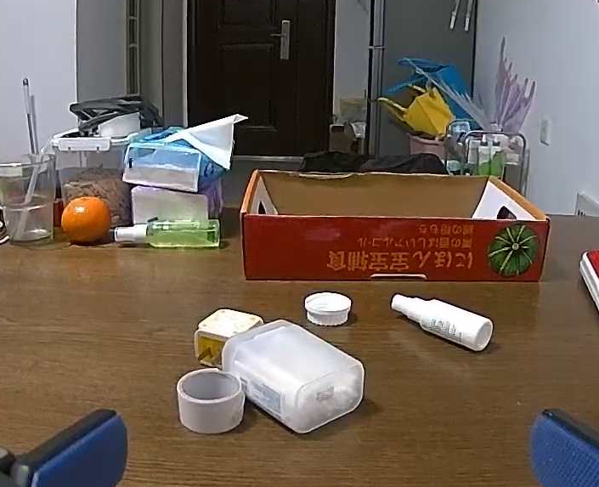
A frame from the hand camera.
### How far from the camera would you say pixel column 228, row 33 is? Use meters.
4.864 meters

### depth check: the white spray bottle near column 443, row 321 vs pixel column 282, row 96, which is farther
pixel column 282, row 96

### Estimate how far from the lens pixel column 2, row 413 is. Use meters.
0.413 meters

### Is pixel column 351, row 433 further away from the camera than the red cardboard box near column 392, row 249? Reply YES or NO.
NO

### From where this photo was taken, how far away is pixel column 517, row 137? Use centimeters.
229.9 centimeters

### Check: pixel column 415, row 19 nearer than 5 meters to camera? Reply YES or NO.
YES

